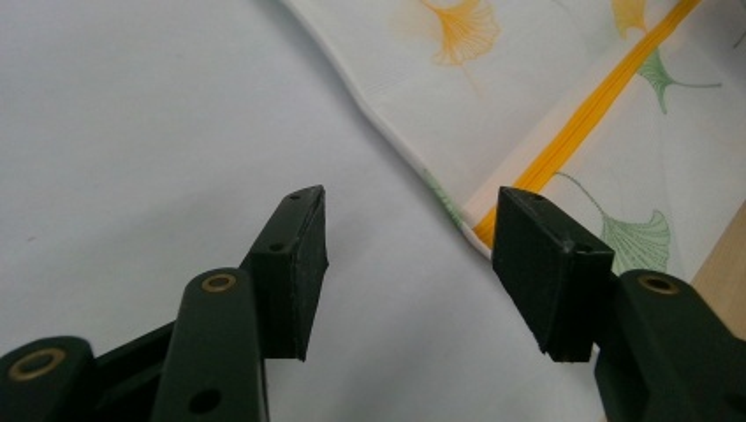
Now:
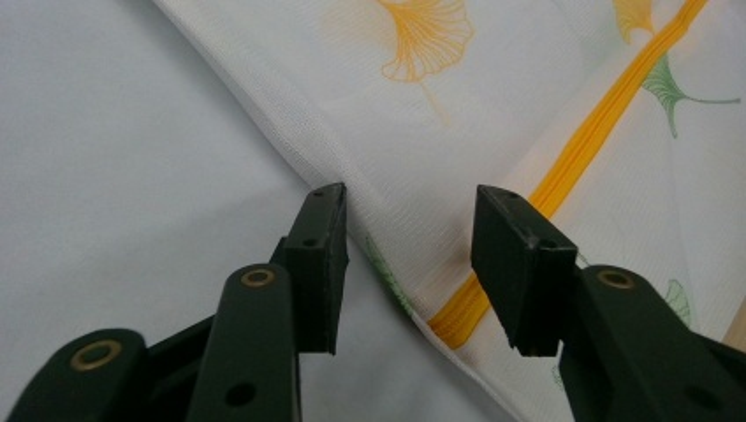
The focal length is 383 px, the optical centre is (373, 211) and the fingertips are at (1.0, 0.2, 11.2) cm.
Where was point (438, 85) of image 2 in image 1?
[474, 67]
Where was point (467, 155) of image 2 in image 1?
[495, 121]
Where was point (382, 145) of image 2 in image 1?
[432, 111]
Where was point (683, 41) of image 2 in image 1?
[671, 37]
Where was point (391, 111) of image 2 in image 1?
[438, 88]
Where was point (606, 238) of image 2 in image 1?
[605, 182]
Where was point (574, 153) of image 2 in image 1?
[580, 123]
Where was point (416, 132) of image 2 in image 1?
[456, 103]
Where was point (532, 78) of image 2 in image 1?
[545, 65]
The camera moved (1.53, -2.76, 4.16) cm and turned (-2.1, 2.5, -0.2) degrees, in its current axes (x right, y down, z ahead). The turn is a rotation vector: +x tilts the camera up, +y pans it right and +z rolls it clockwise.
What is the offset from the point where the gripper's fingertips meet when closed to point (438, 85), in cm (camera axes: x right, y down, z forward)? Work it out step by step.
Same point in image 1: (474, 67)
Lens distortion: small
With the camera's turn undone = (474, 67) rotated by (2.1, -2.5, 0.2) degrees = (458, 53)
Shift in y = 53 - 85 = -32 px
Pixels from centre = 53 - 211 = -158 px
Depth = (focal length * move down - pixels from centre * move ahead) / shift = (383 * (-2.76) - (-158) * 4.16) / (-32) = (-1057.08 - (-657.28)) / (-32) = -399.8 / (-32) = 12.5 cm
Right of the camera = (x - centre x) * depth / focal length = (438 - 373) * 12.5 / 383 = 2.1 cm
Down from the camera = (y - centre y) * depth / focal length = (85 - 211) * 12.5 / 383 = -4.1 cm
Offset = (right, down, depth) - fingertips = (2.1, -4.1, 12.5) - (1.0, 0.2, 11.2) = (1.1, -4.3, 1.3) cm
Between the fingers? no
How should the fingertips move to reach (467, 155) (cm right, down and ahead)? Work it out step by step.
Same point in image 1: (495, 121)
Lens distortion: small
With the camera's turn undone = (495, 121) rotated by (2.1, -2.5, 0.2) degrees = (478, 108)
Shift in y = 108 - 155 = -47 px
Pixels from centre = 108 - 211 = -103 px
Depth = (focal length * move down - pixels from centre * move ahead) / shift = (383 * (-2.76) - (-103) * 4.16) / (-47) = (-1057.08 - (-428.48)) / (-47) = -628.6 / (-47) = 13.4 cm
Right of the camera = (x - centre x) * depth / focal length = (467 - 373) * 13.4 / 383 = 3.3 cm
Down from the camera = (y - centre y) * depth / focal length = (155 - 211) * 13.4 / 383 = -2.0 cm
Offset = (right, down, depth) - fingertips = (3.3, -2.0, 13.4) - (1.0, 0.2, 11.2) = (2.3, -2.2, 2.2) cm
Between the fingers? no
